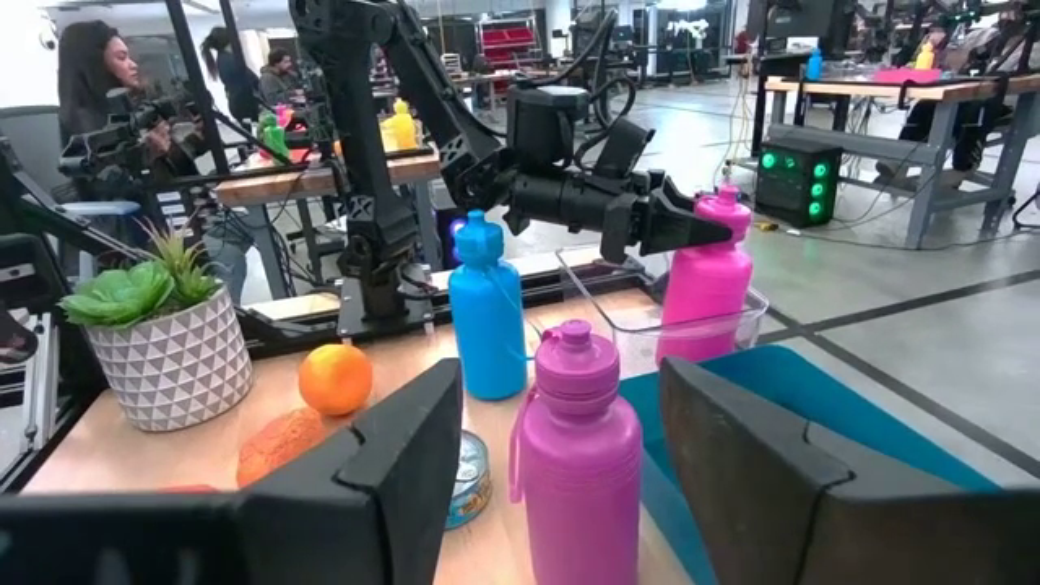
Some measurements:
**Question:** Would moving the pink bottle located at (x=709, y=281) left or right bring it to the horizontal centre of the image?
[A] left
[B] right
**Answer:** A

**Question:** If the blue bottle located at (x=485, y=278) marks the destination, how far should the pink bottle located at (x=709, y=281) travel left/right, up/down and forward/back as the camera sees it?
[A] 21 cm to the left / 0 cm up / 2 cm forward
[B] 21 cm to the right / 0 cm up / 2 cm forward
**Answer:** A

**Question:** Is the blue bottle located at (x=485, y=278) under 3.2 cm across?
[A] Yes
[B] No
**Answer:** B

